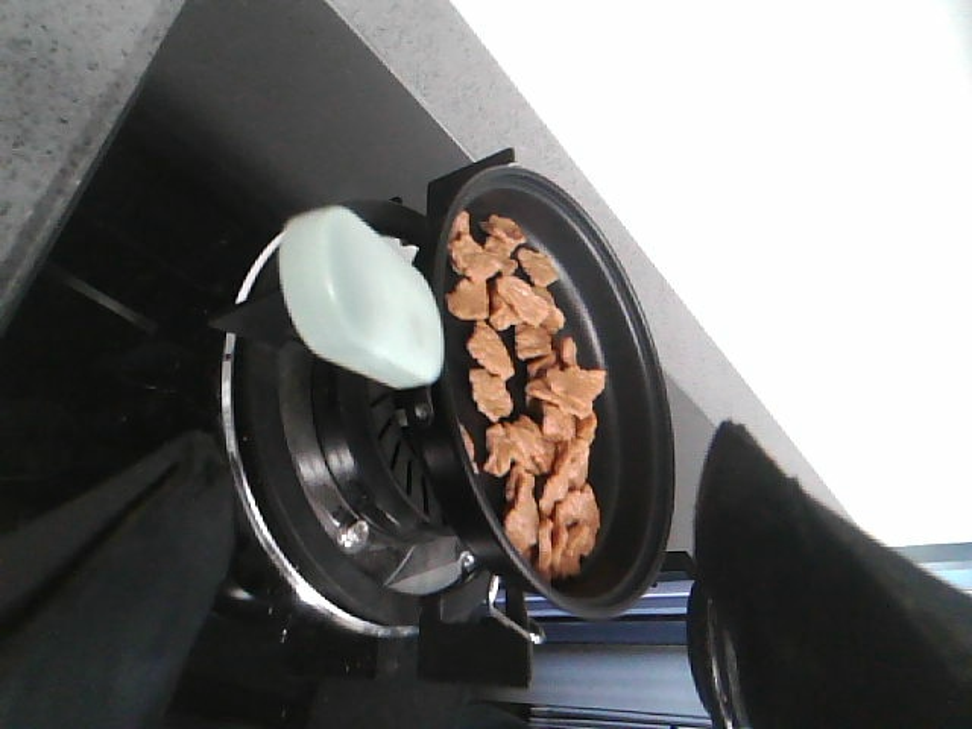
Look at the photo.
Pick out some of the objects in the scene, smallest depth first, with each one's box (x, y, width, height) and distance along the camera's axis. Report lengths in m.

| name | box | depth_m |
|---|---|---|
| brown food piece | [504, 468, 35, 89] | 0.253 |
| brown food piece | [483, 424, 33, 53] | 0.255 |
| brown food piece | [535, 518, 18, 61] | 0.256 |
| brown food piece | [469, 368, 44, 54] | 0.264 |
| brown food piece | [506, 415, 50, 59] | 0.268 |
| brown food piece | [466, 320, 49, 60] | 0.269 |
| brown food piece | [447, 278, 42, 42] | 0.270 |
| brown food piece | [450, 210, 21, 30] | 0.273 |
| brown food piece | [542, 402, 35, 40] | 0.275 |
| brown food piece | [544, 366, 62, 52] | 0.279 |
| brown food piece | [495, 276, 55, 51] | 0.281 |
| brown food piece | [576, 412, 22, 31] | 0.285 |
| brown food piece | [527, 351, 32, 29] | 0.286 |
| brown food piece | [515, 323, 38, 38] | 0.289 |
| brown food piece | [557, 336, 20, 32] | 0.289 |
| brown food piece | [533, 287, 32, 47] | 0.295 |
| brown food piece | [480, 214, 45, 43] | 0.300 |
| brown food piece | [516, 248, 43, 39] | 0.321 |
| black frying pan | [419, 164, 254, 456] | 0.331 |

